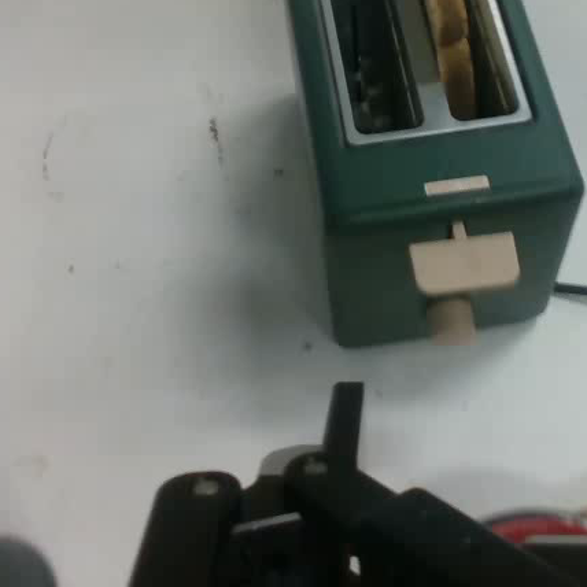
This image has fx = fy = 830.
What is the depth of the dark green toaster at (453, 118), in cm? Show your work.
True span ≈ 12.2 cm
Endpoints: (311, 139), (556, 104)
Span in the image = √((556 - 311)² + (139 - 104)²) = 247 px
Depth = focal length · true span / span in the image = 830 · 12.2 / 247 = 41.0 cm
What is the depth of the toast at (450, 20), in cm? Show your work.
True span ≈ 2.0 cm
Endpoints: (429, 26), (467, 17)
Span in the image = √((467 - 429)² + (26 - 17)²) = 39 px
Depth = focal length · true span / span in the image = 830 · 2.0 / 39 = 42.6 cm
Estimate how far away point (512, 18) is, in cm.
43.6
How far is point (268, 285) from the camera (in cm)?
54.2
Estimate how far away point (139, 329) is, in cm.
52.7
